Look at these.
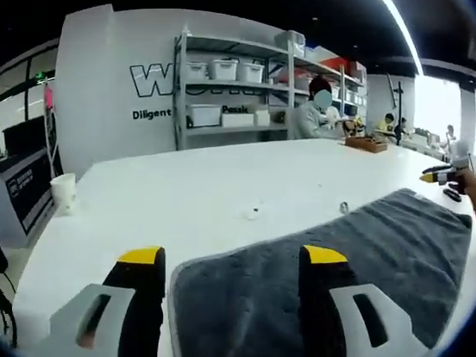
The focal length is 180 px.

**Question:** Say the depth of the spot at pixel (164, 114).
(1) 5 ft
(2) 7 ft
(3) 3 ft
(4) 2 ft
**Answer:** (2)

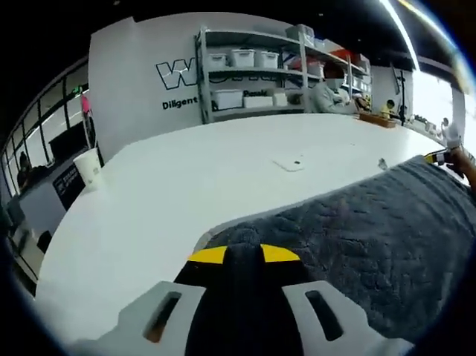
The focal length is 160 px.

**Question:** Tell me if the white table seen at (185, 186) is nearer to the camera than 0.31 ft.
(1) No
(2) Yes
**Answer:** (1)

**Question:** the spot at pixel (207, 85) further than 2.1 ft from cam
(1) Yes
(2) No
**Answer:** (1)

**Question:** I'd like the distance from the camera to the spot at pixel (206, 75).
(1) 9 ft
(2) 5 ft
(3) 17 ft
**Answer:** (2)

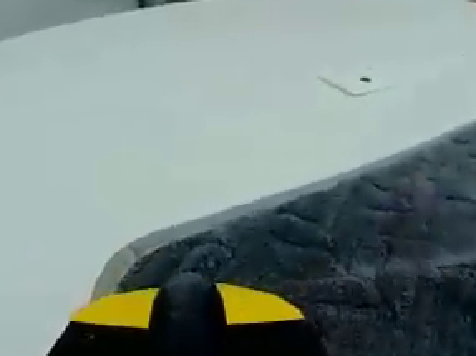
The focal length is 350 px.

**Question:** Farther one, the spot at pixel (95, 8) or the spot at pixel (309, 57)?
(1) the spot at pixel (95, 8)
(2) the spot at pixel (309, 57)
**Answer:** (1)

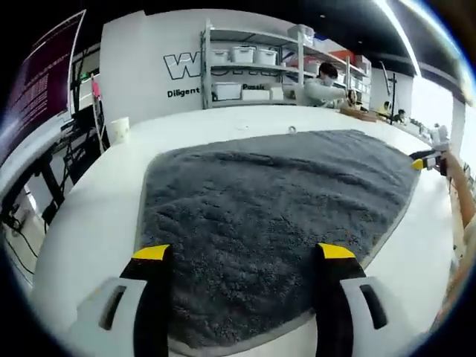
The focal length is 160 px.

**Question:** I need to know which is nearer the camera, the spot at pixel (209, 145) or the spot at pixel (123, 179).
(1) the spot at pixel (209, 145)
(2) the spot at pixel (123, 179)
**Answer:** (2)

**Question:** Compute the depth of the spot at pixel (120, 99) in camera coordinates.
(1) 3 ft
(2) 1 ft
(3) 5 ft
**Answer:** (3)

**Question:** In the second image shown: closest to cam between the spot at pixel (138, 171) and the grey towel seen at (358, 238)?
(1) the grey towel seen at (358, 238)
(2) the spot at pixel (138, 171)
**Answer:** (1)

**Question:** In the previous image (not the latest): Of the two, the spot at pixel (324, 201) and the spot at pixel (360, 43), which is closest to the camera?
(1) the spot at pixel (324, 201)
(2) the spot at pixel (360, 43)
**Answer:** (1)

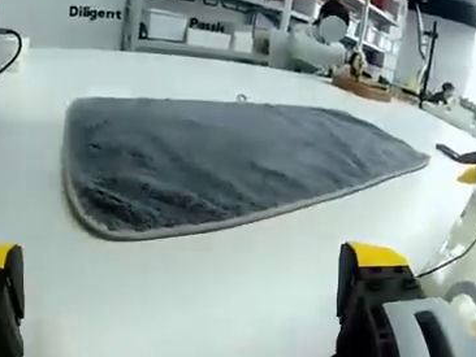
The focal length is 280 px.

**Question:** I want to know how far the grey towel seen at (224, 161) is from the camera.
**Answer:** 1 ft

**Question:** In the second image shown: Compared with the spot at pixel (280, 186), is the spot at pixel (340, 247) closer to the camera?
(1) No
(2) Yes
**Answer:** (2)

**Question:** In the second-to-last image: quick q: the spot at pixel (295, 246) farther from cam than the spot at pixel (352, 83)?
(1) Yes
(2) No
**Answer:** (2)

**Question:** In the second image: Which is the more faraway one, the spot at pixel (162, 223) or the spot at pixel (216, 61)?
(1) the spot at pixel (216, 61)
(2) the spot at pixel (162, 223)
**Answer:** (1)

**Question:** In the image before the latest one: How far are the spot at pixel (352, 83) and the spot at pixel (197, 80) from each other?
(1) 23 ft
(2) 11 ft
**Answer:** (2)

